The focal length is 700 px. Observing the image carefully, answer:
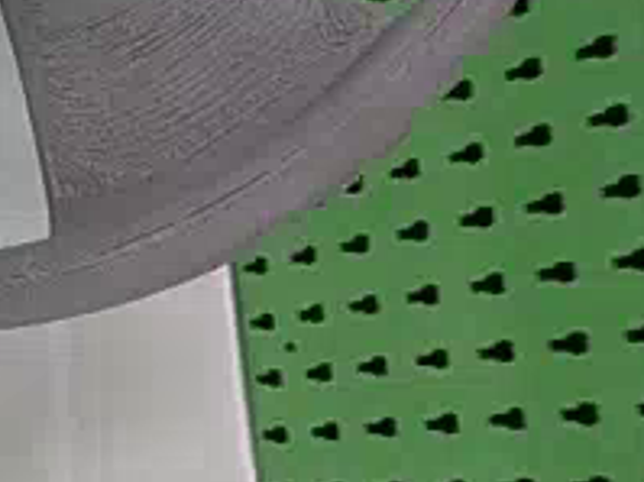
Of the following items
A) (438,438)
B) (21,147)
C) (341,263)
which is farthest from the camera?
(341,263)

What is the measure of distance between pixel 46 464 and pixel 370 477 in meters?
0.254

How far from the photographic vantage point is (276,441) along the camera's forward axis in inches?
23.45

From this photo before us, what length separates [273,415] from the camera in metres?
0.592

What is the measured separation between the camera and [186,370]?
0.541m

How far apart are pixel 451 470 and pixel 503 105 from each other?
273 mm

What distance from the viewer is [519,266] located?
0.512 metres

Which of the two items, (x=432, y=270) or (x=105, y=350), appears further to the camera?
(x=432, y=270)

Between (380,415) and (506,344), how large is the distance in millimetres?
112

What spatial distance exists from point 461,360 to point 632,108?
0.208 meters

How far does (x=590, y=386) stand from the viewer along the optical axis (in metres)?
0.481

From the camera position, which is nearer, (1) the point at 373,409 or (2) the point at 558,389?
(2) the point at 558,389

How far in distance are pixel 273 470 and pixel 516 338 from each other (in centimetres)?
23.4

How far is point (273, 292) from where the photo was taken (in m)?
0.605

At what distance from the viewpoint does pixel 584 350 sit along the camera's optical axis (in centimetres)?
49.0

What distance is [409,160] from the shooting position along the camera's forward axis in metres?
0.560

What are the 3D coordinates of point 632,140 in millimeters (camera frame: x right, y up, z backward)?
(205, 66, -485)

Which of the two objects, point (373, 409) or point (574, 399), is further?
point (373, 409)

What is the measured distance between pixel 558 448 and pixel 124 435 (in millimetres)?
301

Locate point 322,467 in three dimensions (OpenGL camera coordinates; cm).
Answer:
(-0.1, -18.8, -56.7)

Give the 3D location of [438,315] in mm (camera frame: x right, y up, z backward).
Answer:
(87, -57, -536)

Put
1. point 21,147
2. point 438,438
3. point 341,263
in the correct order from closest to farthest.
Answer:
point 21,147 < point 438,438 < point 341,263

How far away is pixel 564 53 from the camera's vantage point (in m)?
0.512
